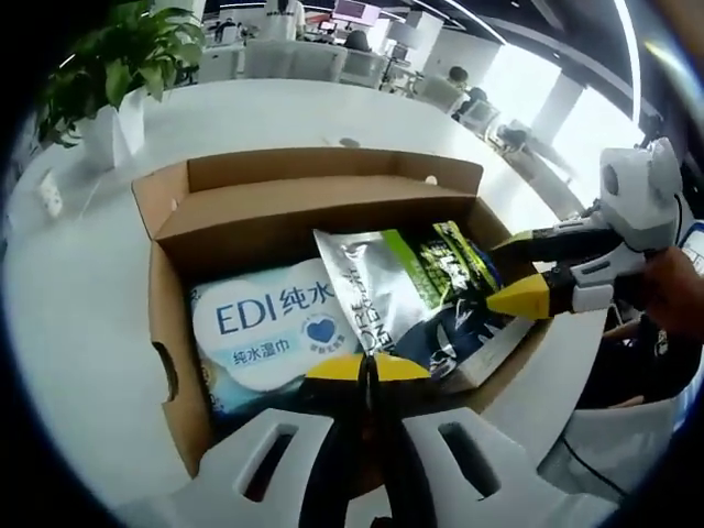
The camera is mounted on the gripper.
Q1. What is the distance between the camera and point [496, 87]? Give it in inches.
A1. 132.6 in

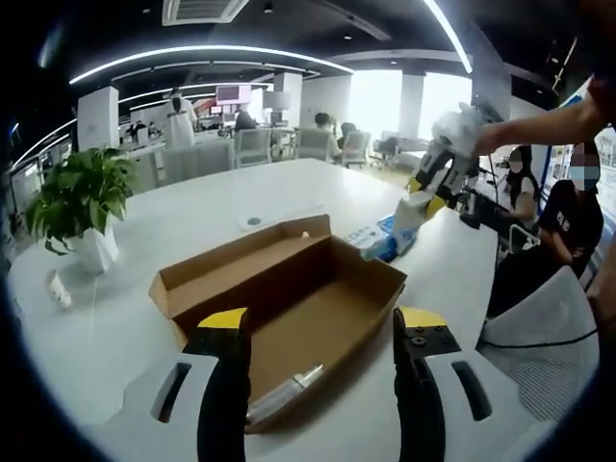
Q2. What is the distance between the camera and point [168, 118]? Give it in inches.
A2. 66.1 in

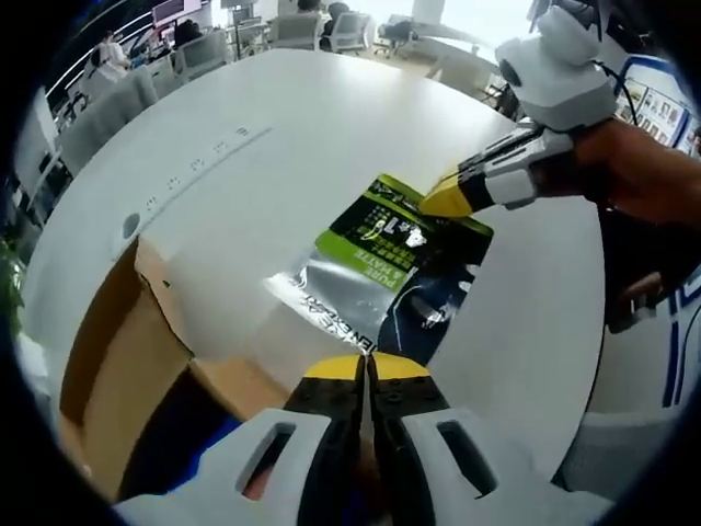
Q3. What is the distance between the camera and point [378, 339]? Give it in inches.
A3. 6.0 in

